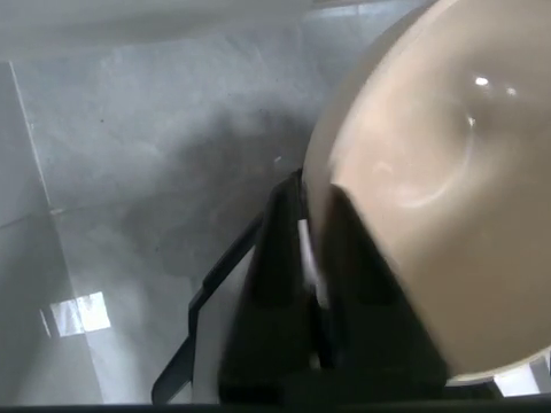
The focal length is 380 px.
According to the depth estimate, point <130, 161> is 0.61 meters from the camera.
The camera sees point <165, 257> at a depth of 0.65 meters.
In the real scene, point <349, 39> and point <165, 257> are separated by 0.48 meters, point to point.
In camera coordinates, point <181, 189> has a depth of 0.63 meters.
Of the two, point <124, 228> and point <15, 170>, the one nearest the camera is point <15, 170>.
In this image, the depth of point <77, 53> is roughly 0.56 meters.
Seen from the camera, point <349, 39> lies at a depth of 0.61 meters.
